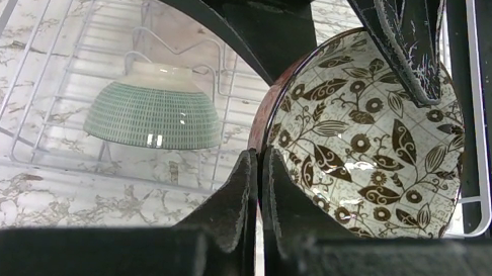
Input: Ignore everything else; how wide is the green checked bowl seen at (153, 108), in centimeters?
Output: It measures about 9.2 centimeters.
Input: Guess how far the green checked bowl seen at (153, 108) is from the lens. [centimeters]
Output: Close to 28.8 centimeters.
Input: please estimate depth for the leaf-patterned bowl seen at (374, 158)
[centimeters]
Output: 21.5 centimeters from the camera.
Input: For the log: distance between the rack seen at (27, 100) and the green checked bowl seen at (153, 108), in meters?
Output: Straight line: 0.206 meters.
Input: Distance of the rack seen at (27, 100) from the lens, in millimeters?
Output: Around 409 millimeters.
